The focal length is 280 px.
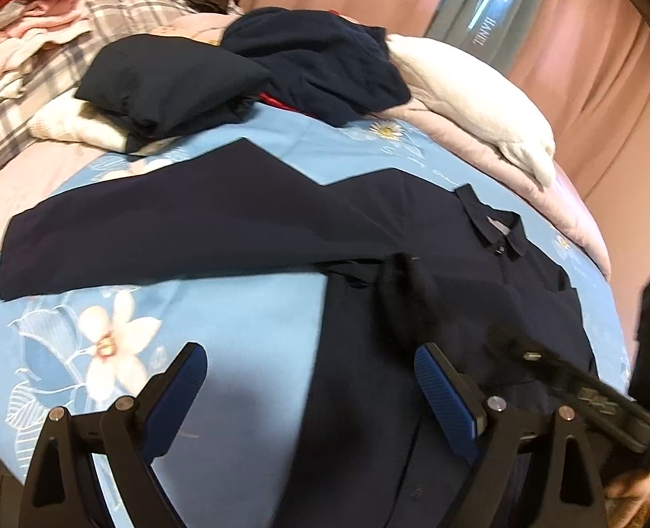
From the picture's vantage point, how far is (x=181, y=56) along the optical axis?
269 millimetres

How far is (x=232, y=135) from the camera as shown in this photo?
36.1 centimetres

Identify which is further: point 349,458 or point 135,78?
point 135,78

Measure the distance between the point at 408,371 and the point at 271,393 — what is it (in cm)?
11.7

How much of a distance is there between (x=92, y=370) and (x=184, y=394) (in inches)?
5.72

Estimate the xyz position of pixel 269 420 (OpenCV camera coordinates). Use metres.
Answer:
(-0.039, 0.112, 0.172)

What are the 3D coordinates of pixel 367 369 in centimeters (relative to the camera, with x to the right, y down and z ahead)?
(3.5, 8.5, 21.2)

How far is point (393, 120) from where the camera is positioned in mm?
538

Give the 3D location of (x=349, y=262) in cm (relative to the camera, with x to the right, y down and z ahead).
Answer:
(2.3, -0.1, 25.5)

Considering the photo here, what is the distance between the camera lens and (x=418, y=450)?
0.176 metres

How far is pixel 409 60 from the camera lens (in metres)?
0.511

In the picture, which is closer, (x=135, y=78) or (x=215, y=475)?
(x=215, y=475)

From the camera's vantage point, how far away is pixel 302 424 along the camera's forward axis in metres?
0.174

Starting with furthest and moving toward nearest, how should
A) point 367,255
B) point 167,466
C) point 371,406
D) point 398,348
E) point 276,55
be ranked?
point 276,55 > point 367,255 > point 398,348 > point 371,406 > point 167,466

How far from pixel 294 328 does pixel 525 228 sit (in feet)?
1.889

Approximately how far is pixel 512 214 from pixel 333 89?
42.1 centimetres

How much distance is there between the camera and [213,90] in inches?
11.51

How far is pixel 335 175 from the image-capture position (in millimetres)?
374

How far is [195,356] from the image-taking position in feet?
0.314

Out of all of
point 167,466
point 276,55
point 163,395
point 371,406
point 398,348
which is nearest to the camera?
point 163,395

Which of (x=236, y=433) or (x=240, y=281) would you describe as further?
(x=240, y=281)

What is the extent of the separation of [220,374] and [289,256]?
114mm

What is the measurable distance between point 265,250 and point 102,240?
159mm
